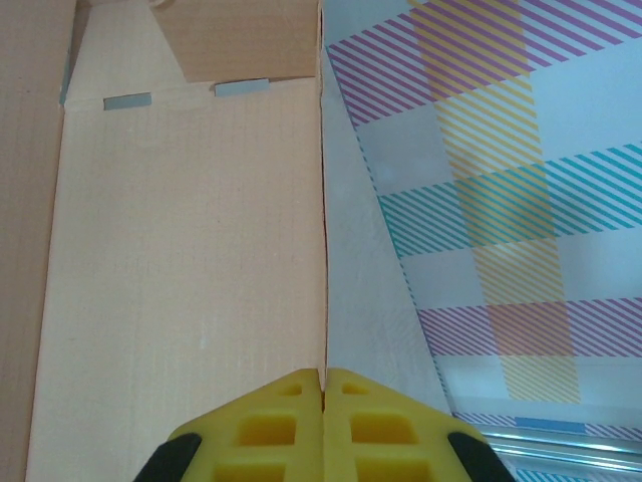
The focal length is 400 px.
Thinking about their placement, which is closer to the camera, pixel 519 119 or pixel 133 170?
pixel 133 170

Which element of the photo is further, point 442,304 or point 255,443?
point 442,304

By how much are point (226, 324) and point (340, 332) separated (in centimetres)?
21.6

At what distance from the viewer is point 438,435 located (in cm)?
6.2

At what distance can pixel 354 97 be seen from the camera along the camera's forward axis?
424 mm

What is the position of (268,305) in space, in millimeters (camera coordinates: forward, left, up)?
(132, 16, -21)

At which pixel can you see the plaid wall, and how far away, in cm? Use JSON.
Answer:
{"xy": [482, 151], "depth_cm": 40.3}

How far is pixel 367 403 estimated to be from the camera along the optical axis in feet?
0.239

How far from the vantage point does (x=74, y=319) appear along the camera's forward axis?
144mm

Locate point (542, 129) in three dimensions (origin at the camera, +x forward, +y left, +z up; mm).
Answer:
(372, -215, 108)

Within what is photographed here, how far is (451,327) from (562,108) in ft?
0.988

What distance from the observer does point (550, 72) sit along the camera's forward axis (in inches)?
13.65

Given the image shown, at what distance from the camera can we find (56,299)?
14.5 centimetres

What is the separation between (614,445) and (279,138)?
643 mm

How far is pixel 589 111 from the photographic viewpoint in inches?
13.79

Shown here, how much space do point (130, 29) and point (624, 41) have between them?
0.370 m

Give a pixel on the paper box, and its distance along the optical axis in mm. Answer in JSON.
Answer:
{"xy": [192, 252], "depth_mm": 141}

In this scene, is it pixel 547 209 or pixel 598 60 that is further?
pixel 547 209

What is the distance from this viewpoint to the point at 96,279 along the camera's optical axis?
0.481 ft
